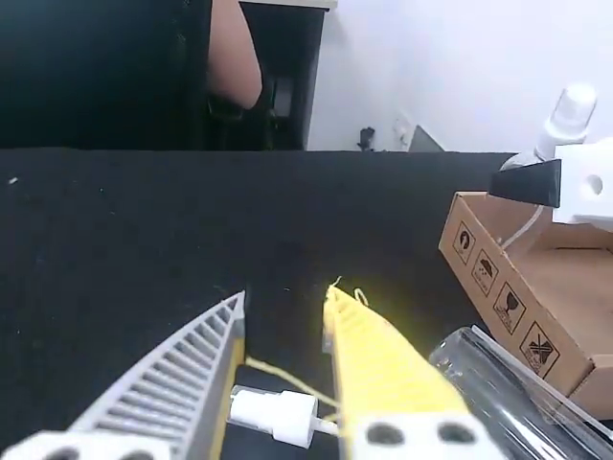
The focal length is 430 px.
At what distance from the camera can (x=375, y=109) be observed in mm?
1660

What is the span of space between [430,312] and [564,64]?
811 millimetres

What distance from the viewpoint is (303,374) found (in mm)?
297

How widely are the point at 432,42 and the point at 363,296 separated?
45.21 inches

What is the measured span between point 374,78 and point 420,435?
1652 mm

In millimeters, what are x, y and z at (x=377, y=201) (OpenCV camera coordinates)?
(89, -28, 481)

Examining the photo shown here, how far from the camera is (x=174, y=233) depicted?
16.20 inches

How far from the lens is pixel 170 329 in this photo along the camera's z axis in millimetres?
321

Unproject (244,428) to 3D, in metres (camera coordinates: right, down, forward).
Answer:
(-0.031, 0.121, 0.263)

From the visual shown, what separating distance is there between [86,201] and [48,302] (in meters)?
0.14

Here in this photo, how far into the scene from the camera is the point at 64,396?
27.4 centimetres

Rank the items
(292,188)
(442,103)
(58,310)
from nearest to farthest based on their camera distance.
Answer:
1. (58,310)
2. (292,188)
3. (442,103)

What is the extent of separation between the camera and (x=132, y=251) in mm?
386

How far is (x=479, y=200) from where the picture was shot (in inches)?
14.53

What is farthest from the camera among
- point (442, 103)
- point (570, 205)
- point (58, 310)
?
point (442, 103)

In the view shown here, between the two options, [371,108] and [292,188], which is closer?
[292,188]

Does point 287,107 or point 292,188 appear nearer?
point 292,188

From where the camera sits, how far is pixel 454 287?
1.238ft

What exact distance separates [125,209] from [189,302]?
0.486ft

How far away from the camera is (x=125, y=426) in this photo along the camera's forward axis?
0.260 feet

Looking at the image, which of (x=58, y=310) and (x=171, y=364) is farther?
(x=58, y=310)

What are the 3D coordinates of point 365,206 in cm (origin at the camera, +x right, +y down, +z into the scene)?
(7.4, -2.2, 47.2)

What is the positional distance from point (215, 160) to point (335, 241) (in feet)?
0.65
